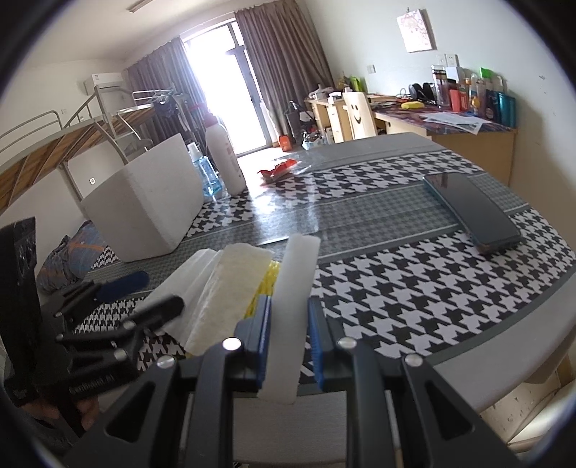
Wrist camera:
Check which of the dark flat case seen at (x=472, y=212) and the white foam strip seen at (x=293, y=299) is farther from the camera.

dark flat case

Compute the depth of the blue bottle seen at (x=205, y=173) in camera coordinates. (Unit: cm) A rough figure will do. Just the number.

44

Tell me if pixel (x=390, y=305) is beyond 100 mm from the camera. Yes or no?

yes

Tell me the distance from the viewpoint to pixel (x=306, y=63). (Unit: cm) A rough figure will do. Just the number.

267

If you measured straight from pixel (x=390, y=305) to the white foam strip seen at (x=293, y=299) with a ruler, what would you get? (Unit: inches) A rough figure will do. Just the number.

4

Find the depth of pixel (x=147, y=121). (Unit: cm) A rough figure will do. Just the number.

297

